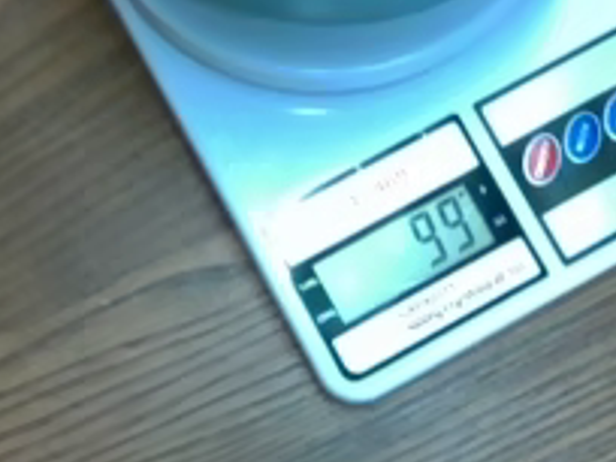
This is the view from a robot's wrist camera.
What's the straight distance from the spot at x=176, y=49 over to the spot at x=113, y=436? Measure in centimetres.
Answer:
Approx. 12.0 centimetres.
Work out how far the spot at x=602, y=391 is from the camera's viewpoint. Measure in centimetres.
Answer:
Approx. 29.9 centimetres.
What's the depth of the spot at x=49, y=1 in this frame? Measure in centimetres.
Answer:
Approx. 33.3 centimetres.
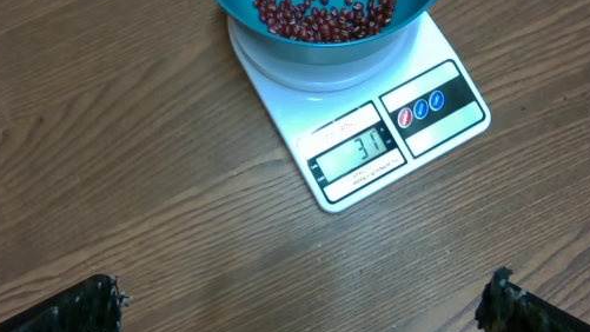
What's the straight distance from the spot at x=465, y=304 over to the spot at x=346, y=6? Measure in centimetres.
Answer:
Approx. 24.2 centimetres.
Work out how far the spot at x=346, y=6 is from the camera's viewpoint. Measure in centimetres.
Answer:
Approx. 29.0 centimetres.
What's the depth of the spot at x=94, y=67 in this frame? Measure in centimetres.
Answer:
Approx. 33.7 centimetres.
